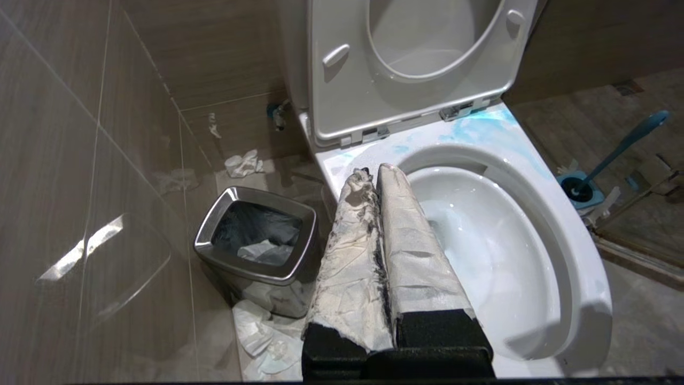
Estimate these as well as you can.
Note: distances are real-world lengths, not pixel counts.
The distance from the spot at pixel (345, 123) to the spot at pixel (271, 363) is 658 millimeters.
As for the spot at pixel (271, 363) and the spot at pixel (345, 123), the farther away is the spot at pixel (271, 363).
From the viewpoint, the spot at pixel (292, 356) is farther than the spot at pixel (445, 166) by approximately 215 millimeters.
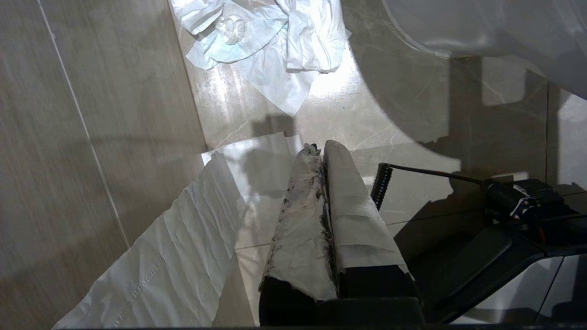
The distance from the spot at pixel (6, 43) to the flat paper sheet at (174, 256) is 197 millimeters.
As for the flat paper sheet at (174, 256) and the spot at pixel (543, 278), the farther away is the spot at pixel (543, 278).
From the viewpoint, the spot at pixel (431, 131) is farther than the spot at pixel (29, 165) by approximately 364 millimeters.
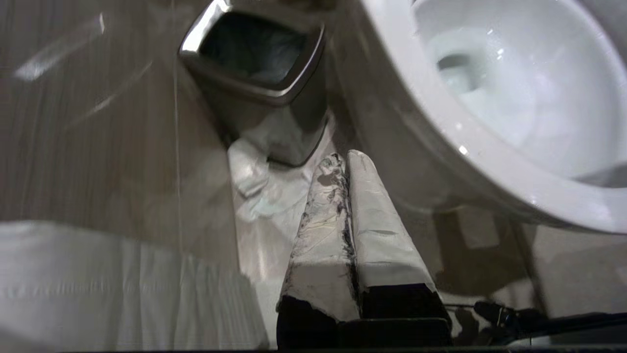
The distance from the bowl at (490, 162) to the spot at pixel (545, 309) is 449 millimeters.
As for the spot at pixel (578, 282) and the bowl at (490, 162), the farther away is the spot at pixel (578, 282).
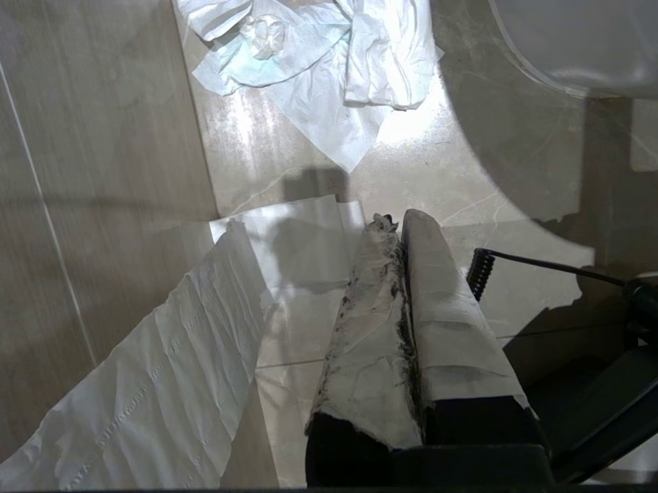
The distance from the spot at pixel (497, 184) to the spot at pixel (165, 274) is 413 millimeters.
